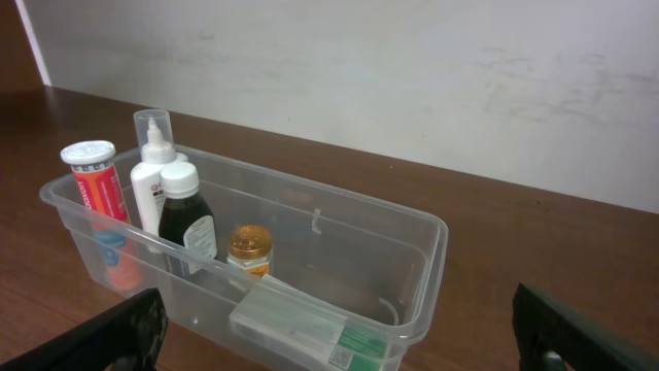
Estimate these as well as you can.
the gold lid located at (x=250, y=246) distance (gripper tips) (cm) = 23.2
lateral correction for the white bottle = left
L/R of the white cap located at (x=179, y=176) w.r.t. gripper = left
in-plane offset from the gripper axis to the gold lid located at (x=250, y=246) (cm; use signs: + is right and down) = (-7.3, 11.3)
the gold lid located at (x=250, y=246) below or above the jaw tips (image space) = above
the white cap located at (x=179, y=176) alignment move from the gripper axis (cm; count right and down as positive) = (-12.5, 3.9)
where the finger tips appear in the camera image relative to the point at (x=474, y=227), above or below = below
